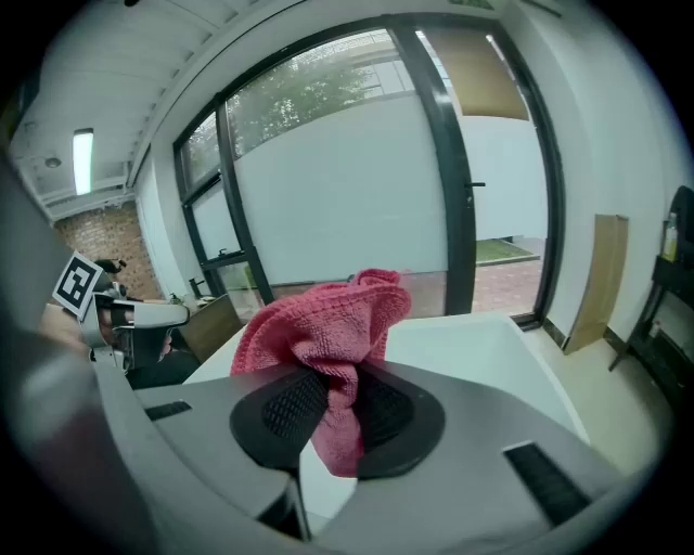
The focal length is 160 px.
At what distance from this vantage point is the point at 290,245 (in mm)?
1240

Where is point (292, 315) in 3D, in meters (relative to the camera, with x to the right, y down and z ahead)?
(-0.028, 0.021, 0.082)

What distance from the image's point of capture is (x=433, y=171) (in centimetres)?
81.4

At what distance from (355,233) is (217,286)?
1.86 m

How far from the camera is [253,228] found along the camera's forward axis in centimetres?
126.8

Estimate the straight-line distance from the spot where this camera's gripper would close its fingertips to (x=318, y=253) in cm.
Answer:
113.9

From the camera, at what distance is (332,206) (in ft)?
3.43

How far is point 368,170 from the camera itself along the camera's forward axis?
90.4 cm

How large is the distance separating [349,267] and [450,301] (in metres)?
0.77

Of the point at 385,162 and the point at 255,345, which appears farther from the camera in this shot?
the point at 385,162

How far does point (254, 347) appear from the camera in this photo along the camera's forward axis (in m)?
0.09

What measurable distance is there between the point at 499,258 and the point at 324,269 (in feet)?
4.16

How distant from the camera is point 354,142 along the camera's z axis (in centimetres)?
85.2

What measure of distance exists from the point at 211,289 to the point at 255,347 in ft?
7.50

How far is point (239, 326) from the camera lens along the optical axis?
117.5 centimetres

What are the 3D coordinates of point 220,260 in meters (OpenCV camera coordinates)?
(-1.308, -0.165, 1.453)

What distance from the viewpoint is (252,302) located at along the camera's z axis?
1.66 metres

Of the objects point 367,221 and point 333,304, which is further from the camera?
point 367,221

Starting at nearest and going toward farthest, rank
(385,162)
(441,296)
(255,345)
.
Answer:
(255,345), (385,162), (441,296)

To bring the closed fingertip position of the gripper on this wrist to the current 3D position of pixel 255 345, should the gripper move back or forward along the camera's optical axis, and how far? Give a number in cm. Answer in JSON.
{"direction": "back", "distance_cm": 2.1}

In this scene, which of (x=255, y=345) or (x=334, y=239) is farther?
(x=334, y=239)

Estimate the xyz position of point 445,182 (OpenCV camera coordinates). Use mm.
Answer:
(576, -552, 801)

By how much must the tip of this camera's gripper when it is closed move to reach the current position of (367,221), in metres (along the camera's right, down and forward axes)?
(0.138, -0.411, 0.925)

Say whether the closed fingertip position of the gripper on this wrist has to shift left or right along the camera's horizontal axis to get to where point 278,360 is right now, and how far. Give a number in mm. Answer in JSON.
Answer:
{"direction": "left", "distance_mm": 35}

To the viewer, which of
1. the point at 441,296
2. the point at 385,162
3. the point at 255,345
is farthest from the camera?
the point at 441,296

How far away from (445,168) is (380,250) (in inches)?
25.60

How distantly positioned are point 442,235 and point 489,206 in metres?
0.35
